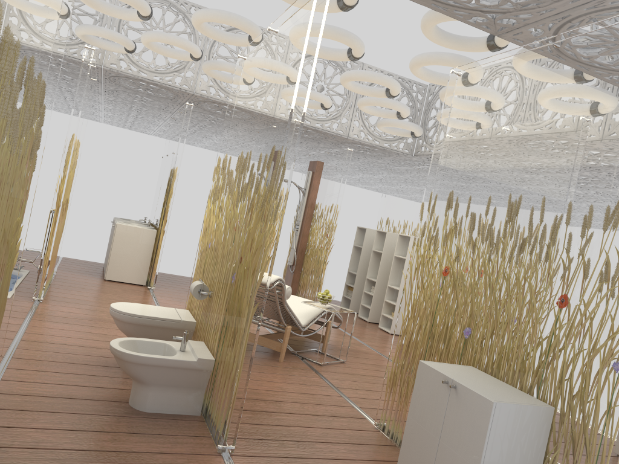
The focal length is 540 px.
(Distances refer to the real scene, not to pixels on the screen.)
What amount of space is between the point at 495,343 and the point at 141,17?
4537 mm

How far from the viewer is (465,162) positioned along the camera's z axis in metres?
3.44

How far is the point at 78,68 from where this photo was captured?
24.8 ft

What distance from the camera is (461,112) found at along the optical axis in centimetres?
358

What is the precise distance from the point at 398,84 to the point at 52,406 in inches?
184

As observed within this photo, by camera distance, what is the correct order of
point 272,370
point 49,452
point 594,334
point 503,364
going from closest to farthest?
point 594,334 < point 49,452 < point 503,364 < point 272,370

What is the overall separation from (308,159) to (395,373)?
21.3 feet

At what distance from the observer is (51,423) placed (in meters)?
2.84

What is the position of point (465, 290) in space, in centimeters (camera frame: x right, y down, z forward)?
(93, 35, 320)

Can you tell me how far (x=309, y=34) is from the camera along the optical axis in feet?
9.43

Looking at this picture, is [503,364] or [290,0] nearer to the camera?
[503,364]

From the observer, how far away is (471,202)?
10.8ft

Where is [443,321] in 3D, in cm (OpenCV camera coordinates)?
(83, 56, 334)

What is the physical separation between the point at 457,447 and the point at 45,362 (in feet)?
9.23

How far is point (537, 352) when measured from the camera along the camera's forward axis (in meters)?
2.63

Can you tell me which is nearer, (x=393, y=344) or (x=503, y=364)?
(x=503, y=364)

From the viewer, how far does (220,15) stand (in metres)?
4.97

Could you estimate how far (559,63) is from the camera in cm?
286

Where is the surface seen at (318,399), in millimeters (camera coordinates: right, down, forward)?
(73, 1308, 4179)

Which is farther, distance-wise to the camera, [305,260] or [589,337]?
[305,260]

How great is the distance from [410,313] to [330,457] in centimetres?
109

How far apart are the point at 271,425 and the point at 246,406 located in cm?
31

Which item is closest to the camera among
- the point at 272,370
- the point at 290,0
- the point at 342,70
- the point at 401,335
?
the point at 401,335
